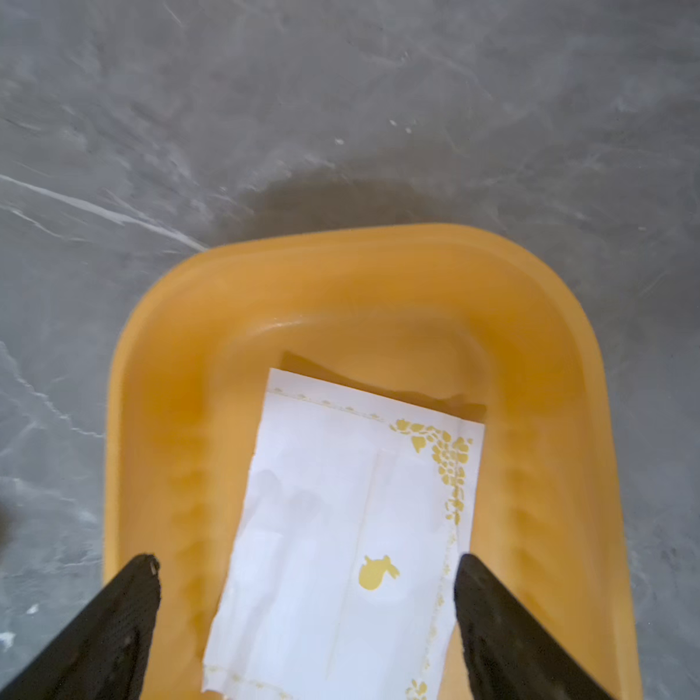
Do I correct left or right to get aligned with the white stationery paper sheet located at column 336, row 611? right
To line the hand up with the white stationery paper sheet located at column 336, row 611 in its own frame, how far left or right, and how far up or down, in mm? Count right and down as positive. (17, 89)
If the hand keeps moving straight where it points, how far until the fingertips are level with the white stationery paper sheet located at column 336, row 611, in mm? 48
